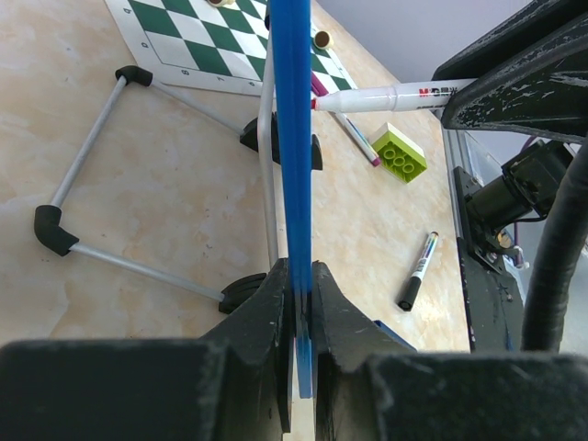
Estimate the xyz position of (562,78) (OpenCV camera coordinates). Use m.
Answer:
(0.094, -0.050, 0.135)

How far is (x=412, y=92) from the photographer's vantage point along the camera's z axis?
0.144 metres

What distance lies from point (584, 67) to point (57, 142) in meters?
0.247

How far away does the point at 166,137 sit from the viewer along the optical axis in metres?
0.274

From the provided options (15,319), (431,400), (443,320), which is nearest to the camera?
(431,400)

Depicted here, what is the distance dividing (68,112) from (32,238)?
8.8 cm

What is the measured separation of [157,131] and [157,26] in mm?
126

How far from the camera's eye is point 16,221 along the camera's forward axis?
18.5 centimetres

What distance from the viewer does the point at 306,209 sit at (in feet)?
0.286

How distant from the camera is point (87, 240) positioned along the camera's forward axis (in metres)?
0.201

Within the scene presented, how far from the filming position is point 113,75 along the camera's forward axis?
0.898 ft

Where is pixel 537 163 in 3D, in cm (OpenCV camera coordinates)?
(28.8, -6.7, 46.2)

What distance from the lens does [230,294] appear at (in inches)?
8.80

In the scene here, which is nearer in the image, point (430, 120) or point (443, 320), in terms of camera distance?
point (443, 320)

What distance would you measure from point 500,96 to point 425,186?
15.42 inches

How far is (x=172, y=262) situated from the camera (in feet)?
0.737

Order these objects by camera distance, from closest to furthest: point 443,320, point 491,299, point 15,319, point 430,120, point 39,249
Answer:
point 15,319, point 39,249, point 443,320, point 491,299, point 430,120

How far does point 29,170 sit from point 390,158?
366mm

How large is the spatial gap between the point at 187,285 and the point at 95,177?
8.0 centimetres

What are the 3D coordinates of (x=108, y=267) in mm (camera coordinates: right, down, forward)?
(-93, 24, 200)

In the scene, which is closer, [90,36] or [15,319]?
[15,319]

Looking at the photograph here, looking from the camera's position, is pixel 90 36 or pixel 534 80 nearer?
pixel 534 80

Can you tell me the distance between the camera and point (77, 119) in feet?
0.775
